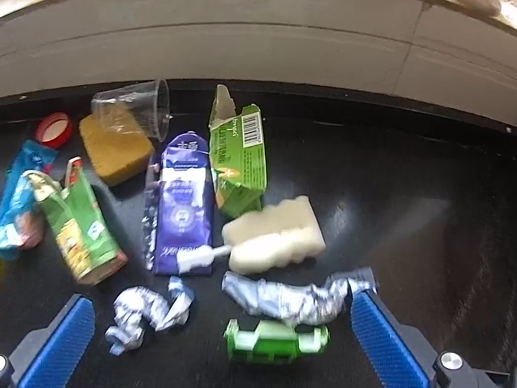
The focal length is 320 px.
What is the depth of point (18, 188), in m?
0.296
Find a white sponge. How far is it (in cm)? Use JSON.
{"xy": [273, 238], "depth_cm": 25.3}
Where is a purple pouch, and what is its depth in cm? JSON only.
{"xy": [183, 206], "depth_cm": 28.7}
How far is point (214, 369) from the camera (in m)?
0.237
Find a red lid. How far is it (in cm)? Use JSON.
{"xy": [53, 130], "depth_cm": 36.4}
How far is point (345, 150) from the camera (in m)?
0.318
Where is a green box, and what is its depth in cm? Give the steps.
Location: (240, 160)
Opposite edges: (209, 153), (264, 148)
Apparent span = √((264 − 209)² + (153 − 148)²) = 55 px
Real span ≈ 5.1 cm
Depth = focal length × real span ÷ apparent span = 320 × 5.1 ÷ 55 = 29.7 cm
